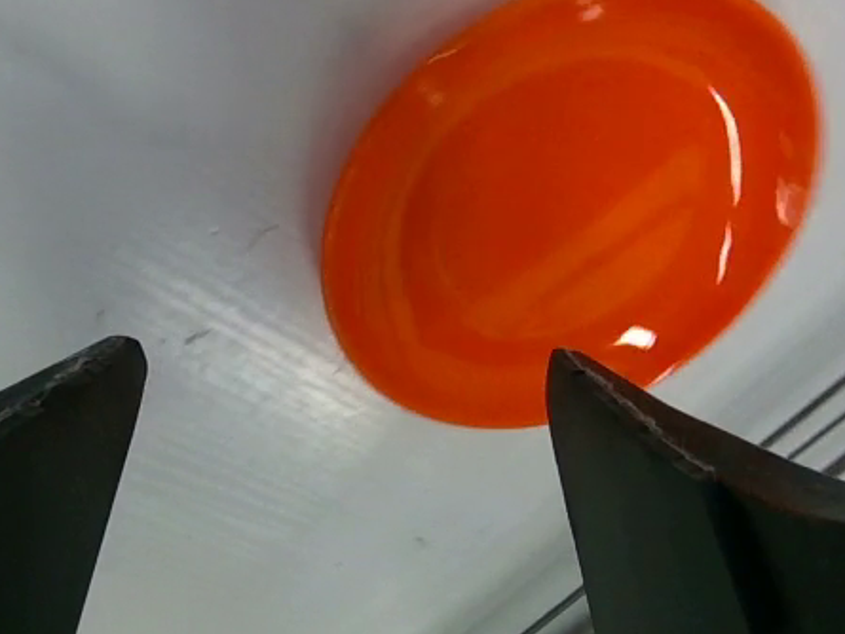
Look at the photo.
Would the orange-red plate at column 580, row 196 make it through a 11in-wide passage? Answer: yep
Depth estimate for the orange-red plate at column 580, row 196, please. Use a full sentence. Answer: The orange-red plate at column 580, row 196 has a depth from the camera of 225mm.
